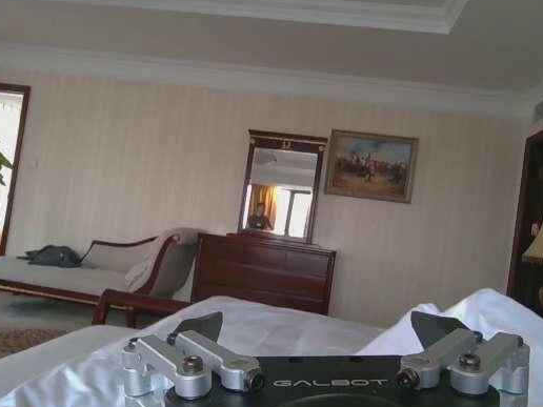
<question>Can you tell me which is farther away, the surface at <242, 328> or the surface at <470, 283>?</question>
<answer>Between the surface at <242, 328> and the surface at <470, 283>, the object deeper in the scene is the surface at <470, 283>.</answer>
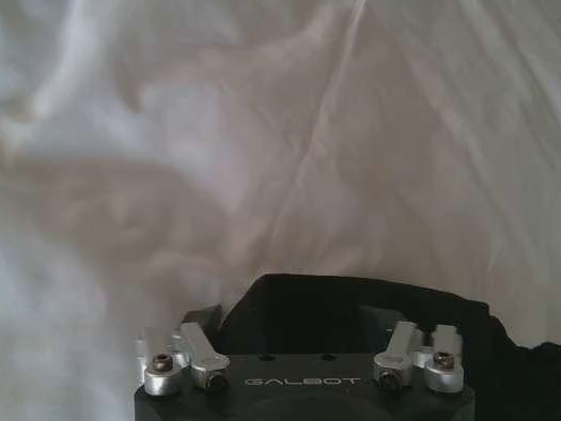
<question>Can you tell me which is farther away, the surface at <169, 63> or the surface at <88, 280>?</question>
<answer>Between the surface at <169, 63> and the surface at <88, 280>, the object deeper in the scene is the surface at <169, 63>.</answer>
